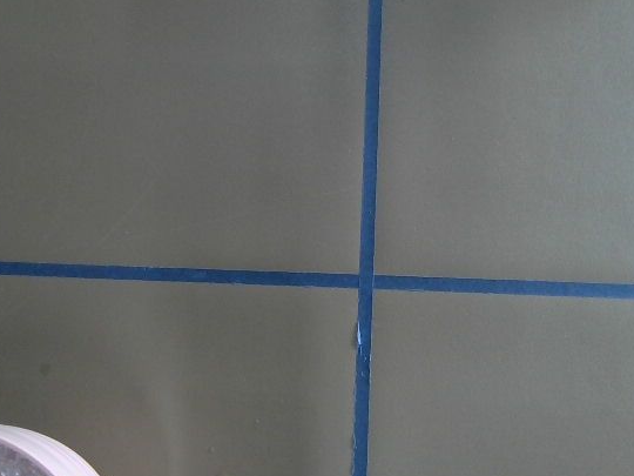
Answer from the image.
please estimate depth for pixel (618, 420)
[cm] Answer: 36.5 cm
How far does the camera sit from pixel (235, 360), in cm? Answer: 38.8 cm
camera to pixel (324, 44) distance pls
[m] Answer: 0.407 m
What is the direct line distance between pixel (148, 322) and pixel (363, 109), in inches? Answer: 8.7 in
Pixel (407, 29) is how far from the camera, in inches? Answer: 15.9 in
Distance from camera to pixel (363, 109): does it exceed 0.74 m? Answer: no
